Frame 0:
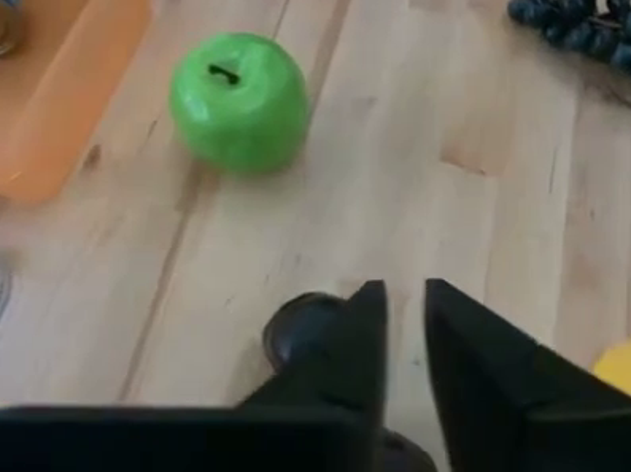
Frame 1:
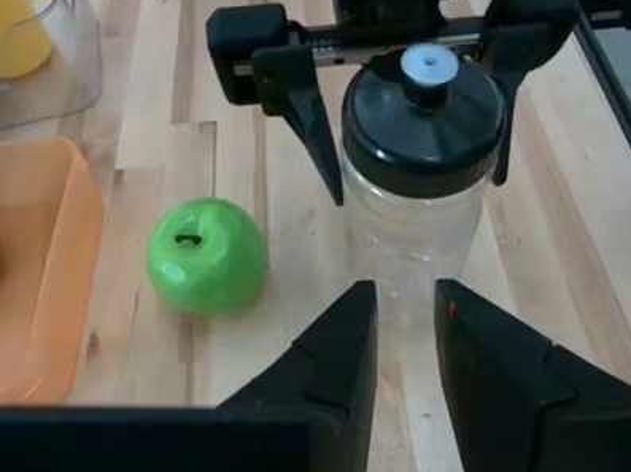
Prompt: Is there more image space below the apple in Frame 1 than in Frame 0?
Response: No.

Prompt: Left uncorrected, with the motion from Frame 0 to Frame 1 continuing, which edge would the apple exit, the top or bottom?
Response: Bottom.

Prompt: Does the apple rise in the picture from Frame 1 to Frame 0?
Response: Yes.

